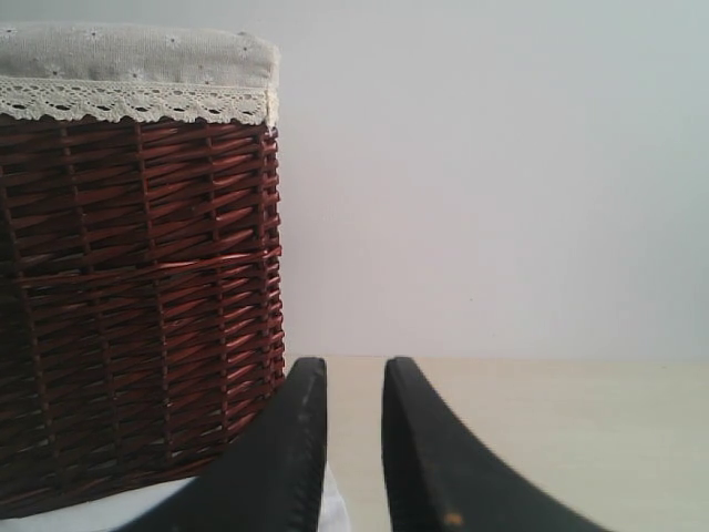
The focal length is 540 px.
Prompt: At what distance from the camera does pixel x=84, y=263 appear in cm? A rough figure will do.
Response: 33

Prompt: I'm trying to tell which is farther from the camera, pixel x=451, y=368 or pixel x=419, y=438.
Response: pixel x=451, y=368

Prompt: Which sits further from the lens, pixel x=464, y=92 or pixel x=160, y=135?
Response: pixel x=464, y=92

Prompt: In this picture, how far from the camera is pixel x=353, y=340 in cm? A rough figure will do.
Response: 66

